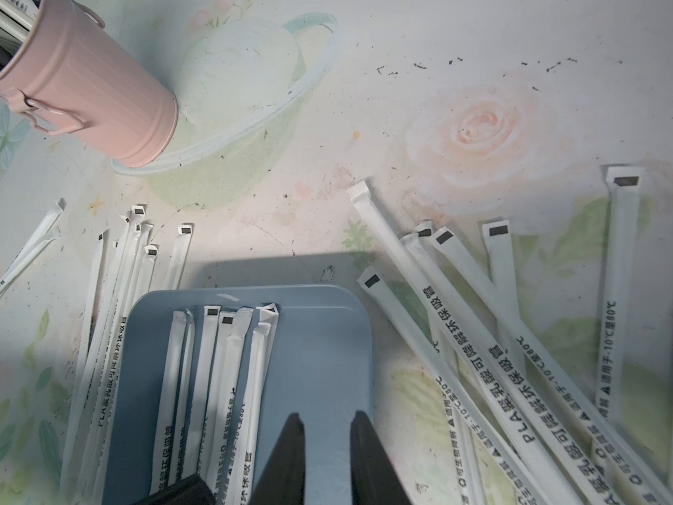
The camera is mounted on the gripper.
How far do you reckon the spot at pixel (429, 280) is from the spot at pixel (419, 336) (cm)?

Approx. 3.4 centimeters.

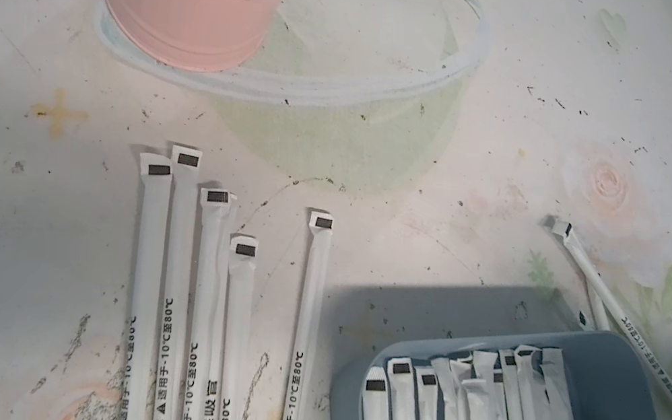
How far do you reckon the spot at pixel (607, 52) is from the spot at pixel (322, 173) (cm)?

Approx. 32.6 centimeters.

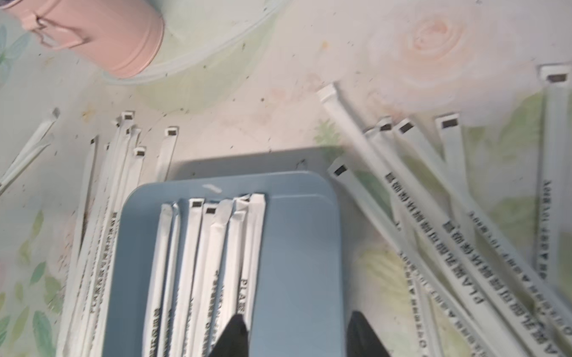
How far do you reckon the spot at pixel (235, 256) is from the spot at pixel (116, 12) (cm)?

Approx. 25.3 centimeters.

